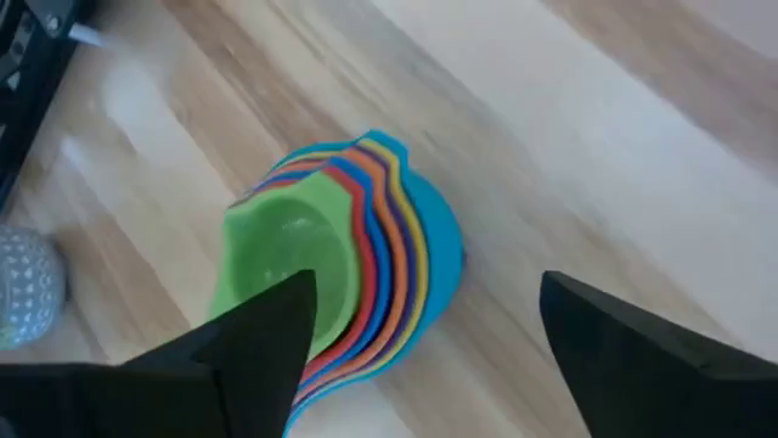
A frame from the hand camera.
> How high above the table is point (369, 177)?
Its height is 6.6cm.
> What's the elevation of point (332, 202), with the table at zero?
It's 7.3cm up.
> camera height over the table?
The camera is at 17.1cm.
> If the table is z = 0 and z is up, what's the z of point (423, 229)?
It's 5.7cm up.
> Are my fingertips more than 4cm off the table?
yes
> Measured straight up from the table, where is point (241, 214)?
It's 7.2cm up.
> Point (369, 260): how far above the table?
Its height is 6.9cm.
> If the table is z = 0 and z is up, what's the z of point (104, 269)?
Its height is 0.0cm.
